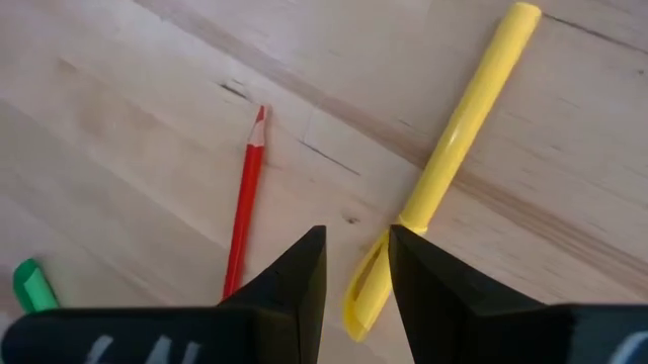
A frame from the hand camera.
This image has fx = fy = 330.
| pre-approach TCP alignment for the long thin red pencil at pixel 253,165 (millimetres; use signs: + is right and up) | -43, 13 |
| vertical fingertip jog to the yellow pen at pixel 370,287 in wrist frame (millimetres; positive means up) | -34 |
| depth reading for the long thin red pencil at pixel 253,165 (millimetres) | 141 |
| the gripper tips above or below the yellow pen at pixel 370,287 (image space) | above |
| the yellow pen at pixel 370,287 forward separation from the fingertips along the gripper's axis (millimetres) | 18 |
